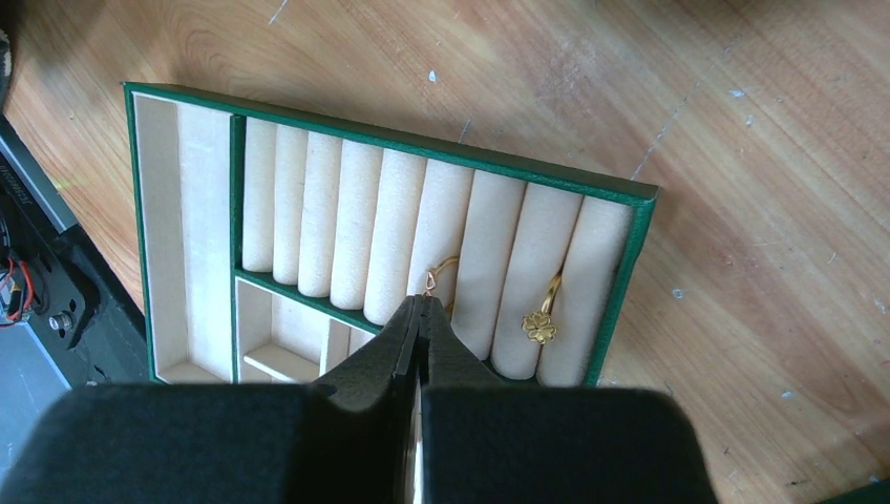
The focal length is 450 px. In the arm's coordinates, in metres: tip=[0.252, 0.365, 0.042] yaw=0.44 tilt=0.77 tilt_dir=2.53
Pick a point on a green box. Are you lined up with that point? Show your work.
Green box: pixel (622, 191)
Going straight down, the gripper lands at: (452, 289)
Offset right in the picture ≈ 0.058 m
Offset up in the picture ≈ 0.040 m
Picture right, in the arm's axes = (cos(yaw), sin(yaw)) = (cos(0.44), sin(0.44)) = (0.905, 0.426)
Picture up, in the arm's axes = (-sin(yaw), cos(yaw)) = (-0.426, 0.905)
Move = offset right × picture right + offset up × picture up = 0.058 × (0.905, 0.426) + 0.040 × (-0.426, 0.905) = (0.035, 0.061) m
Goal = tip + move = (0.252, 0.365) + (0.035, 0.061) = (0.287, 0.426) m
Length of the move = √(0.035² + 0.061²) = 0.070 m
Lined up (within 0.02 m)? 0.070 ≥ 0.02, so no
